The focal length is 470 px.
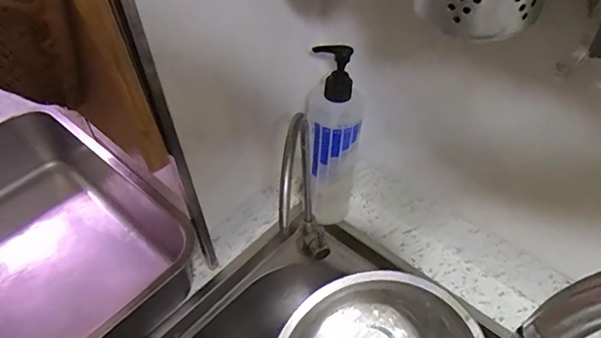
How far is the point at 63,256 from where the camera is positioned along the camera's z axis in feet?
2.07

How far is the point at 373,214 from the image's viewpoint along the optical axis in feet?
2.14

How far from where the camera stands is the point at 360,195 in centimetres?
66.5

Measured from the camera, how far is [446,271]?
1.926 feet

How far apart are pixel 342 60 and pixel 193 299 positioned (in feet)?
1.09

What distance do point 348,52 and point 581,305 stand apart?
341 millimetres

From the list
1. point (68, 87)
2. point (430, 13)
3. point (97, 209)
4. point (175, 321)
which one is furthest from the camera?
point (97, 209)

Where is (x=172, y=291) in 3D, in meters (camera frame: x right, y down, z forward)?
(-0.152, 0.146, 0.564)

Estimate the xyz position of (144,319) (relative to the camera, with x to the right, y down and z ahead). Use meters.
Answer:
(-0.179, 0.173, 0.544)

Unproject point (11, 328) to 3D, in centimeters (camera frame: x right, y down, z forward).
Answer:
(-34.8, 19.2, 57.1)

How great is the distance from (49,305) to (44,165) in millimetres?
224

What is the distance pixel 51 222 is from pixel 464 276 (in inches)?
22.11

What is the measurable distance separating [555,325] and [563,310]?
10 mm

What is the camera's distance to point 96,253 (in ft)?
2.05

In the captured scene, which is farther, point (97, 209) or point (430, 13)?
point (97, 209)

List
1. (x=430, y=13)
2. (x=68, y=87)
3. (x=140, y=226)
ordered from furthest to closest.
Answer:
(x=140, y=226)
(x=68, y=87)
(x=430, y=13)

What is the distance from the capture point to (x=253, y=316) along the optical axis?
598 millimetres

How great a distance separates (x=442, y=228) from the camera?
1.929 ft

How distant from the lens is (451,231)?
582mm

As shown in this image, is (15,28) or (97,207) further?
(97,207)

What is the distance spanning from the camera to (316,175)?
1.873 feet

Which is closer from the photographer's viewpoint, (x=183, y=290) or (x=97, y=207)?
(x=183, y=290)

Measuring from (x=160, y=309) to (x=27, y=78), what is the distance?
0.30 m
